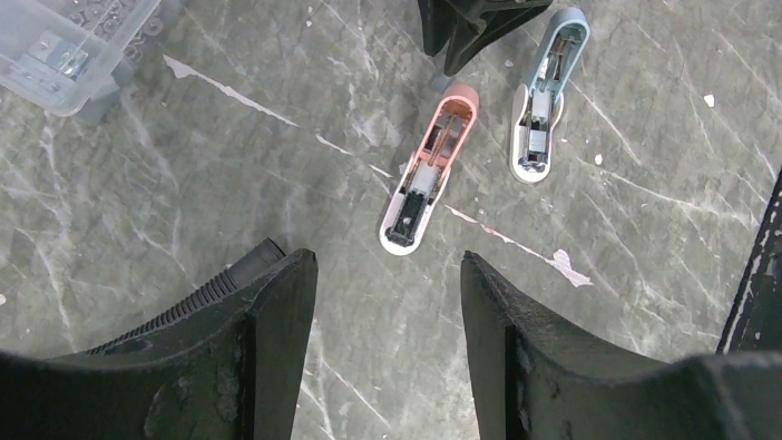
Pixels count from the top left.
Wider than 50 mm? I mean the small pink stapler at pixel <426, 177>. no
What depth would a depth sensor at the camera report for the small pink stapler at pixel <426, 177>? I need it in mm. 308
